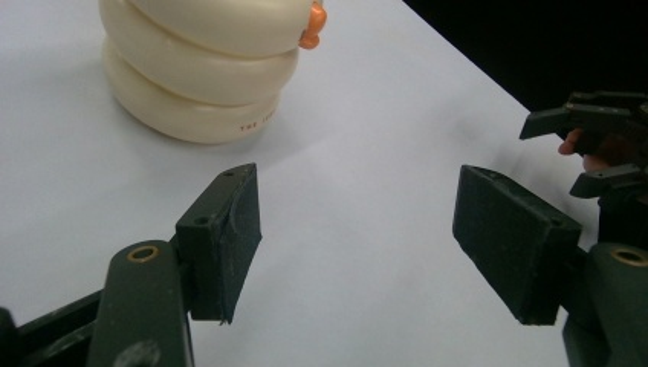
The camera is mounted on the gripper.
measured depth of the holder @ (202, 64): 6 inches.
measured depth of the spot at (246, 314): 6 inches.
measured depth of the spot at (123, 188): 6 inches.
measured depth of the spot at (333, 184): 9 inches.
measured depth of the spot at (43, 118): 7 inches.
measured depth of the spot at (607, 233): 14 inches.
